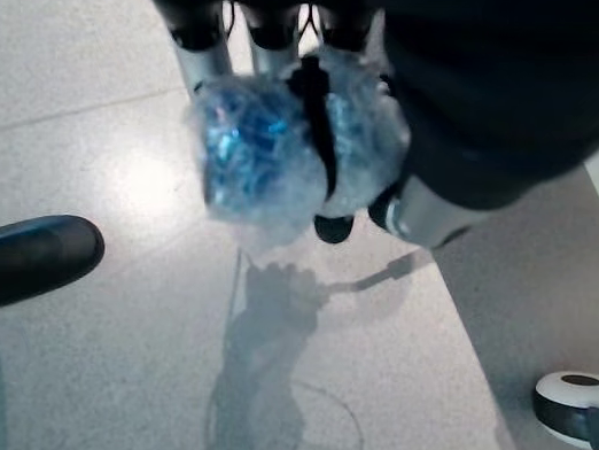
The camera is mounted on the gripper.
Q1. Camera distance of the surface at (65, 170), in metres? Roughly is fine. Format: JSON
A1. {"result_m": 0.42}

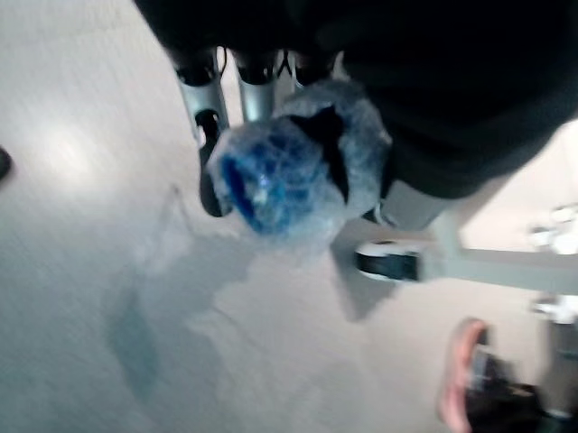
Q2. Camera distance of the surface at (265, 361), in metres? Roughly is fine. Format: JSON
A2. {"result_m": 0.48}

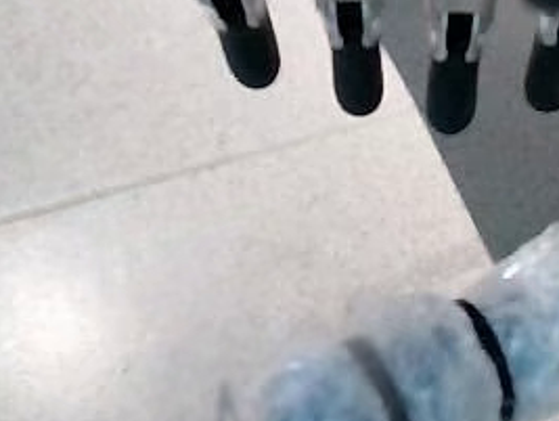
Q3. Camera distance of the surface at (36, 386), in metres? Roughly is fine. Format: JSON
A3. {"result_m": 0.44}

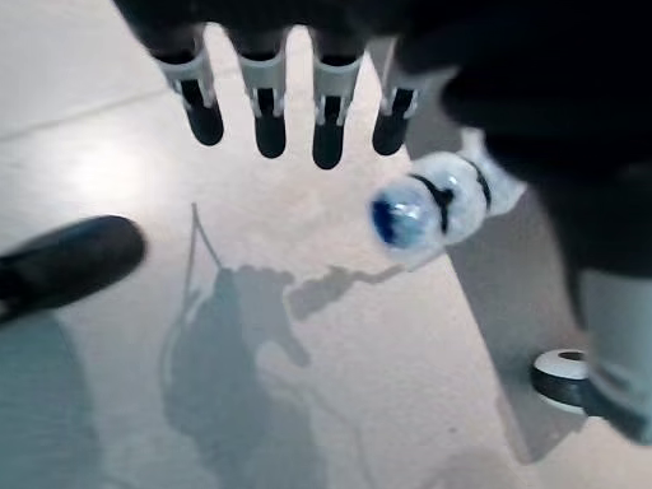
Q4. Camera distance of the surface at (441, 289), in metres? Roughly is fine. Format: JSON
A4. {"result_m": 0.57}

